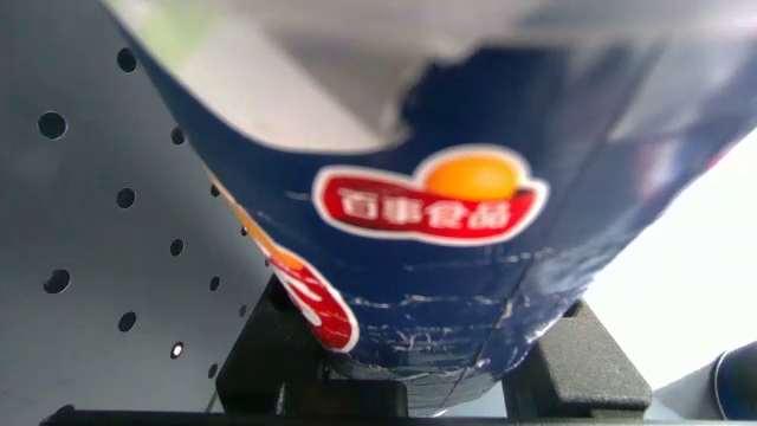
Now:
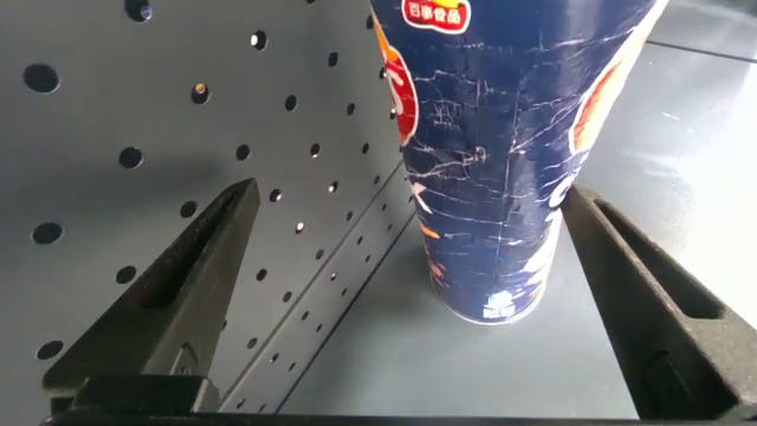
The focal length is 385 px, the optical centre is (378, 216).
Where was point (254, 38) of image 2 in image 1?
out of view
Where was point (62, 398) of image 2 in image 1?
on the gripper
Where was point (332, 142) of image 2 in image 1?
[156, 295]
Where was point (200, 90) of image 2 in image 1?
out of view
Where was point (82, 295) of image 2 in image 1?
out of view
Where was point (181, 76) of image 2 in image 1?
out of view
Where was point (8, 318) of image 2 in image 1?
out of view
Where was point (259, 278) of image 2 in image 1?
out of view
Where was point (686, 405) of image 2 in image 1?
on the gripper
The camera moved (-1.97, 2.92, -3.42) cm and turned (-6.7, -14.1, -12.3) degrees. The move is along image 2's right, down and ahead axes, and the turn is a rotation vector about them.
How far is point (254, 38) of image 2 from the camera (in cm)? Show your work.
Same point in image 1: out of view, so can't triangulate
Depth by eye ≈ 11.4 cm
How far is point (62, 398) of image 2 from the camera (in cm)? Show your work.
Same point in image 1: it moves with the camera, so can't triangulate
Depth by eye ≈ 6.2 cm
